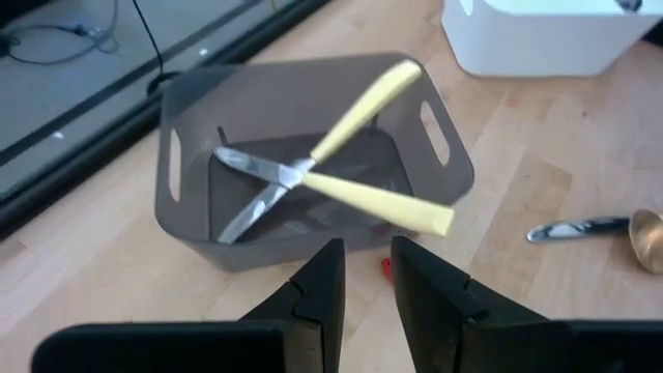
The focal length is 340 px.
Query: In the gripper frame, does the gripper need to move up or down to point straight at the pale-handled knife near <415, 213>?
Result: down
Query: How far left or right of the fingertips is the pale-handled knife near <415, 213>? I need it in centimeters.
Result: 3.9cm right
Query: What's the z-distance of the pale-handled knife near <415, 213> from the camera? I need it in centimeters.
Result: 20.4cm
